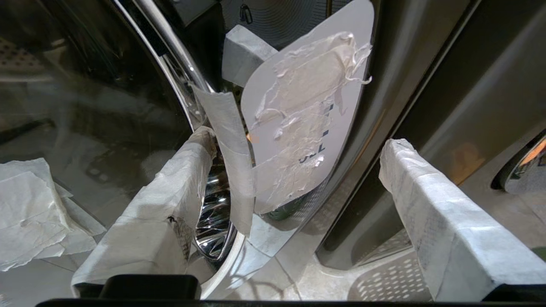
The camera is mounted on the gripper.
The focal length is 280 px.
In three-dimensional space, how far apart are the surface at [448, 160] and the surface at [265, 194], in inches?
7.3
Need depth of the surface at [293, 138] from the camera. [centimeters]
10.4
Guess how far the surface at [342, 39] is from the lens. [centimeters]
8.2
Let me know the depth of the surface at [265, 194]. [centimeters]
12.5
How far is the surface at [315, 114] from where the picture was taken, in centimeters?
10.2
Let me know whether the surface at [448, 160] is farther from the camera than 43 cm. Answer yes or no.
No.
